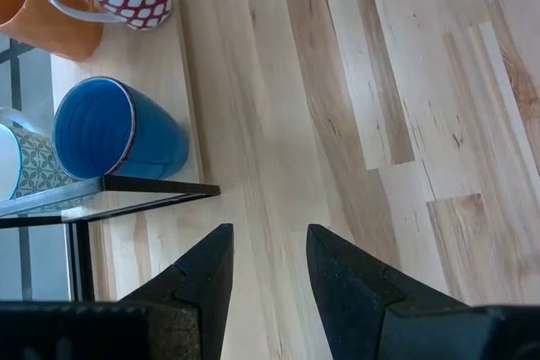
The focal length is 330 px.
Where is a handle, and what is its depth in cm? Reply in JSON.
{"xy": [88, 16], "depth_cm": 32.0}
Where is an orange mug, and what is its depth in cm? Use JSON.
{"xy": [28, 19], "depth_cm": 32.3}
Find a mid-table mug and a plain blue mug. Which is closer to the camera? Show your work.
Mid-table mug: pixel (139, 21), depth ≈ 35.8 cm
Plain blue mug: pixel (119, 136), depth ≈ 31.7 cm
Depths: 31.7 < 35.8
Answer: plain blue mug
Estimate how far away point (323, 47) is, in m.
0.345
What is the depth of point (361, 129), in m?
0.323
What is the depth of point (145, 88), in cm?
36.8
